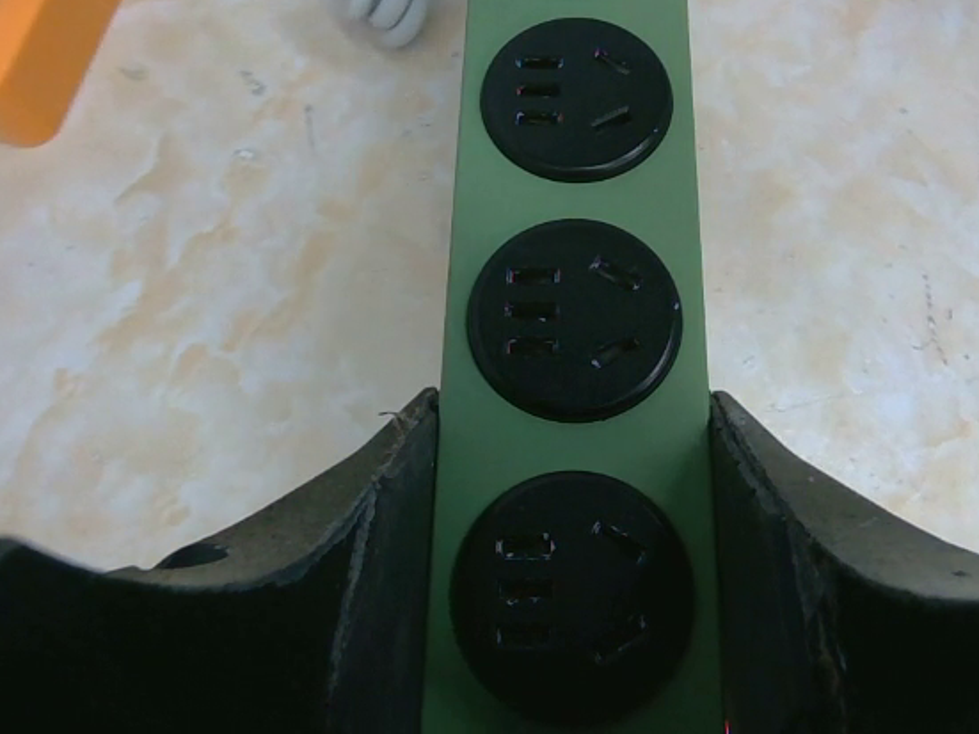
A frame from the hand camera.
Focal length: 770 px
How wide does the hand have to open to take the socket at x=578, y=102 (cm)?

I'd say 3.6 cm.

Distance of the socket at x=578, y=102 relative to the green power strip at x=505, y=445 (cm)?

Straight line: 6.5 cm.

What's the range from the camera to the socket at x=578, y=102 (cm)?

Maybe 14.5 cm.

